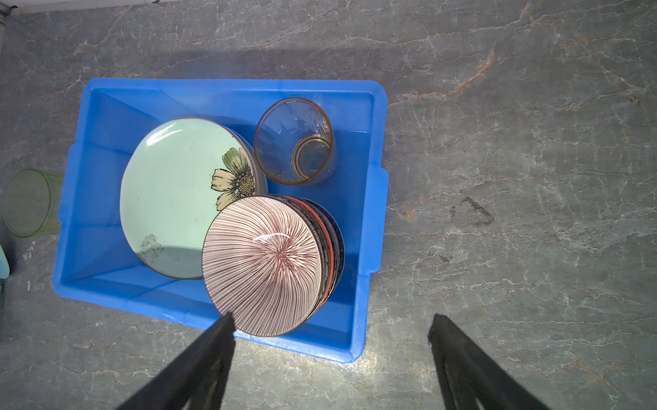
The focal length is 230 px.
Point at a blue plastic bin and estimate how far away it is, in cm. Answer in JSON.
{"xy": [101, 274], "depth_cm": 30.4}
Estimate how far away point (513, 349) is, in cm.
26.8
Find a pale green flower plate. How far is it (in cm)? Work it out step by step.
Location: (192, 168)
Endpoints: (137, 254), (230, 130)
Span in the image = sqrt((230 - 137)**2 + (254 - 130)**2) = 155 px
True span ~ 20.0 cm
Distance from the camera = focal length * true span / span in the image = 230 * 20.0 / 155 = 29.7 cm
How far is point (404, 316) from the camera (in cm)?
29.0
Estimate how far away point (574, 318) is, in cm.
26.0
